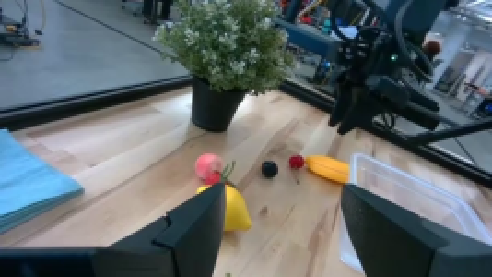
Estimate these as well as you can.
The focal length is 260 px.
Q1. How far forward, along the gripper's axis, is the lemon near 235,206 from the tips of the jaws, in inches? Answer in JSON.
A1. {"answer_in": 5}

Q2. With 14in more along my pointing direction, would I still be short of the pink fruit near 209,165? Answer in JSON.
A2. {"answer": false}

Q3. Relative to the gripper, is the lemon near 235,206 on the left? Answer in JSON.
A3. {"answer": true}

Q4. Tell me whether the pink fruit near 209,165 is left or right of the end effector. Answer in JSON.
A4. {"answer": "left"}

